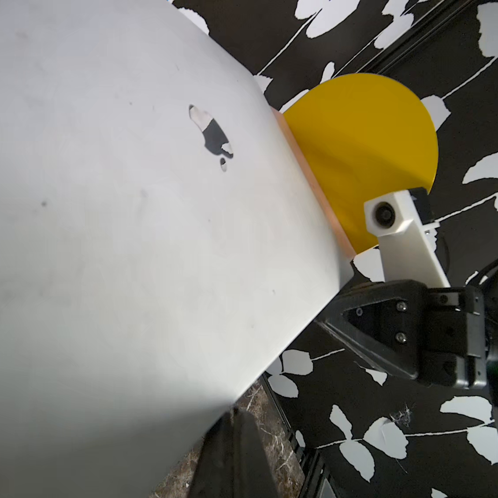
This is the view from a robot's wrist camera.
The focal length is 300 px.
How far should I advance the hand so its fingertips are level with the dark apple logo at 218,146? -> about 9.6 cm
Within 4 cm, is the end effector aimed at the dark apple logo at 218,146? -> no
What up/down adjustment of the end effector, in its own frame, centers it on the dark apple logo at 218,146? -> up 6.7 cm
